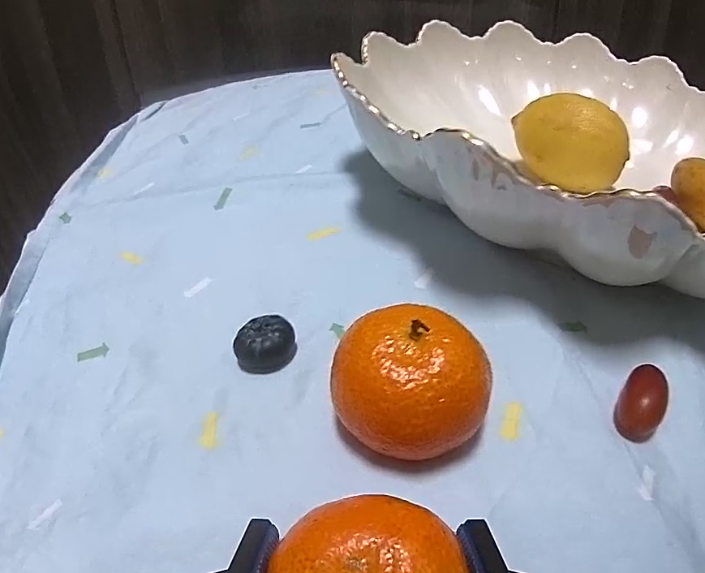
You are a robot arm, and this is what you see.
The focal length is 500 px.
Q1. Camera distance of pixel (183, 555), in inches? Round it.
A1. It's about 5 in away.

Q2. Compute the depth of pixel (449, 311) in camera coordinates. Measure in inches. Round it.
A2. Roughly 7 in from the viewpoint.

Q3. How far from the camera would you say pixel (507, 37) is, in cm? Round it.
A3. It's about 33 cm away.

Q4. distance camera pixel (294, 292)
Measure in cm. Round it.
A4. Depth: 20 cm.

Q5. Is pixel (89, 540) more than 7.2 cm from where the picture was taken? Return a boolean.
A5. True

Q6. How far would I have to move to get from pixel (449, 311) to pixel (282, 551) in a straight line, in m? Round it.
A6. Roughly 0.12 m in a straight line.

